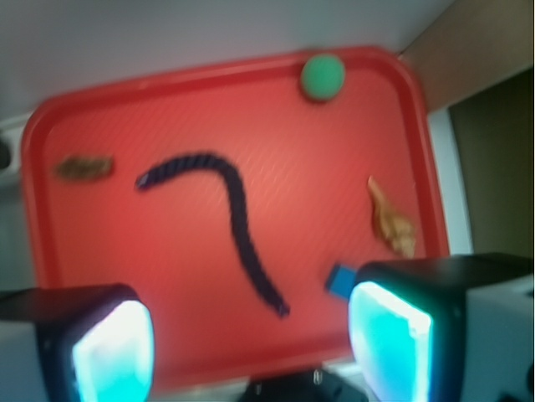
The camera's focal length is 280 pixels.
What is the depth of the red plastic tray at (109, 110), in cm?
27.3
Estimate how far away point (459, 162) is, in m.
0.28
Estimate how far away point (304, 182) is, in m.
0.27
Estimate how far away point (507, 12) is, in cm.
15.7
